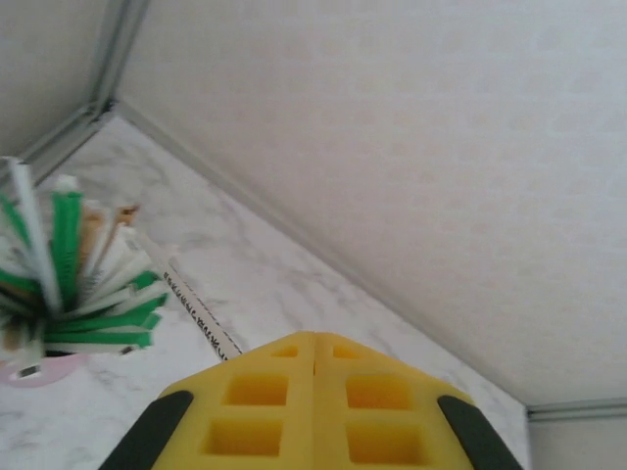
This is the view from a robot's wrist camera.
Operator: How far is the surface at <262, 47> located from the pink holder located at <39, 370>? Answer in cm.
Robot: The direct distance between the surface at <262, 47> and the pink holder located at <39, 370> works out to 42.2 cm.
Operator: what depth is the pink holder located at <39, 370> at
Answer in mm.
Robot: In this image, the depth of the pink holder located at <39, 370> is roughly 242 mm.
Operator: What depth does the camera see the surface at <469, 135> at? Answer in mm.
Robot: The camera is separated from the surface at <469, 135> by 490 mm.
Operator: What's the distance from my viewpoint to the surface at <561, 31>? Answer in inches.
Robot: The z-distance from the camera to the surface at <561, 31> is 15.0 in.
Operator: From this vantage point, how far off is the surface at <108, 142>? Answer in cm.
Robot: Relative to the camera, the surface at <108, 142> sits at a depth of 56.4 cm.
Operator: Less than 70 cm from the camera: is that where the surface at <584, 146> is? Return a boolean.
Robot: true
